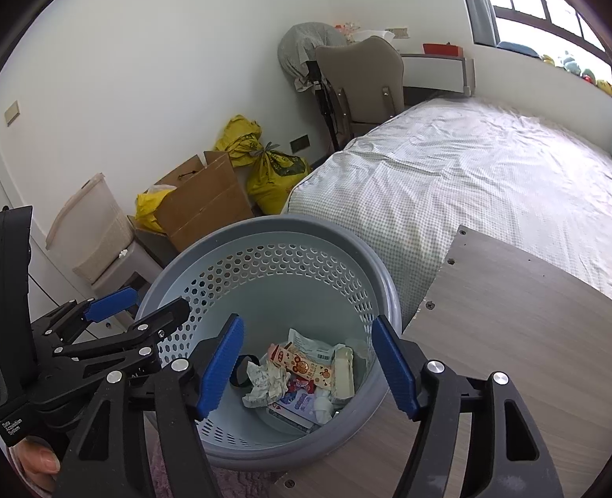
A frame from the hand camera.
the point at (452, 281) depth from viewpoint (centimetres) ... 19.4
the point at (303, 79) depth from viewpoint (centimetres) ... 117.3
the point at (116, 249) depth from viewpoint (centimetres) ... 70.1
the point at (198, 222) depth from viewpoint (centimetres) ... 92.3
